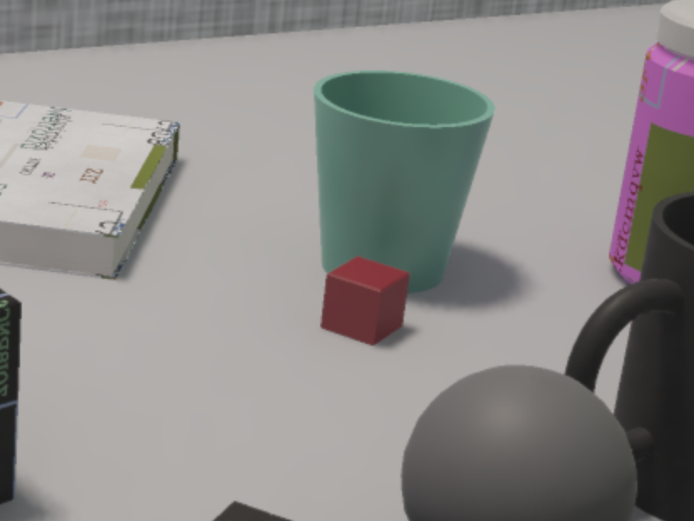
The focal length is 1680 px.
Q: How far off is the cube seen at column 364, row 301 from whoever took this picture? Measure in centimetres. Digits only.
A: 63.5
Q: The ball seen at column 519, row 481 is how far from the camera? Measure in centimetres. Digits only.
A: 45.3
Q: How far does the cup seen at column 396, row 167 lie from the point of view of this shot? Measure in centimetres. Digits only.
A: 65.7
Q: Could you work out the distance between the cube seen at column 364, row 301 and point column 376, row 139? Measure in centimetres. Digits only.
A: 6.5
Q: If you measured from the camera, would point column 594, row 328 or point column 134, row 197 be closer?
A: point column 594, row 328
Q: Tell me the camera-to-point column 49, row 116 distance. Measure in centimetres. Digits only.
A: 78.8
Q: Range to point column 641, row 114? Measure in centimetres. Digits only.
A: 70.0
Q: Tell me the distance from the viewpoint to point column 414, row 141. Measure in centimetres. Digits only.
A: 65.1
